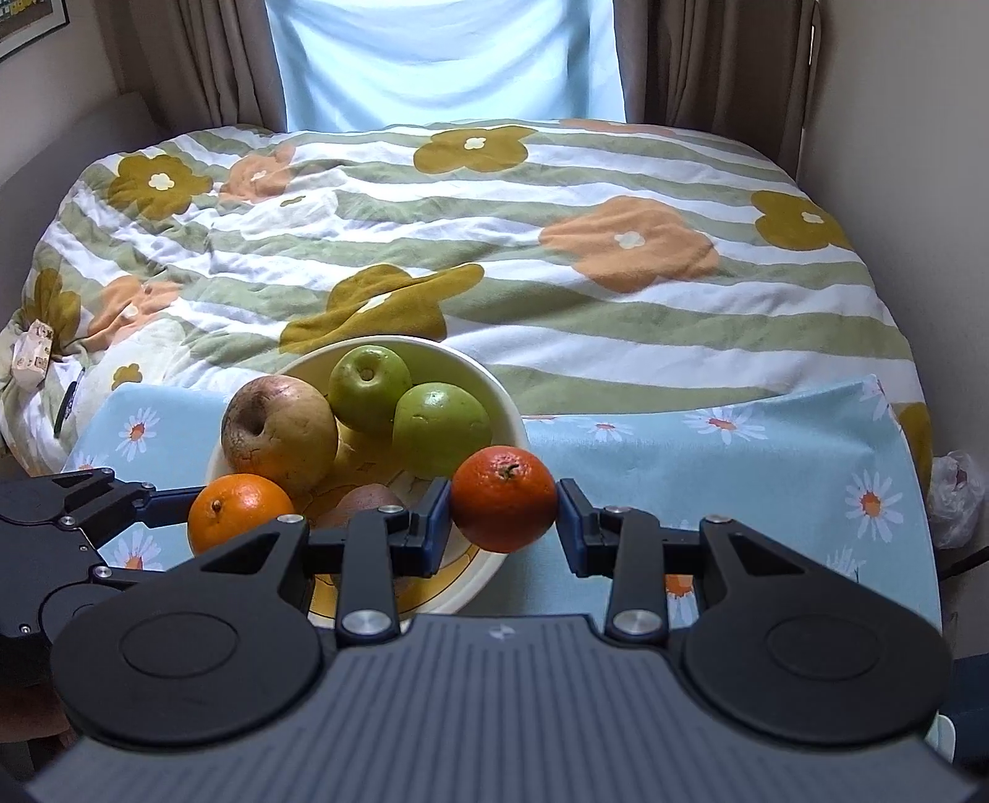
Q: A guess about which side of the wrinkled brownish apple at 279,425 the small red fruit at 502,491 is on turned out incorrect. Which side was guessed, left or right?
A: left
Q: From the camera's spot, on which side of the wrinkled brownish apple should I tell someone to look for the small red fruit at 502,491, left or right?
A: right
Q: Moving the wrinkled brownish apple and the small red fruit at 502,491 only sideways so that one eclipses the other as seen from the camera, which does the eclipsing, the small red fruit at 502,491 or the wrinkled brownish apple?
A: the small red fruit
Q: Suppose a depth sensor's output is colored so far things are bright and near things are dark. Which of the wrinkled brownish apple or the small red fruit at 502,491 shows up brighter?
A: the wrinkled brownish apple
